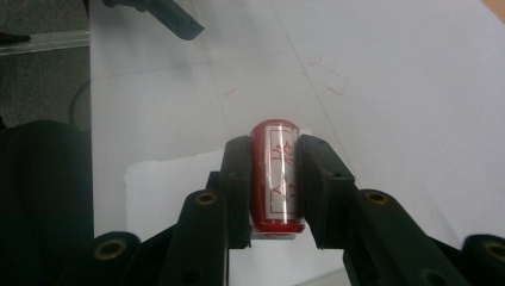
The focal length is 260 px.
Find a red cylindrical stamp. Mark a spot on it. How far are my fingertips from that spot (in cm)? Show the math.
Where the fingertips would meet: at (272, 157), depth ≈ 11.2 cm
Red cylindrical stamp: at (275, 215), depth ≈ 8.6 cm
Forward = object depth - fingertip depth = 8.6 - 11.2 = -2.6 cm
Right of the fingertips ≈ -0.1 cm
Down from the fingertips ≈ 1.7 cm
Straight-line distance = √(forward² + right² + down²) = √((-2.6)² + (-0.1)² + 1.7²) = 3.1 cm
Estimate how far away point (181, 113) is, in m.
0.223
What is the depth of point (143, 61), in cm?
24.5
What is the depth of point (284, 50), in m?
0.272
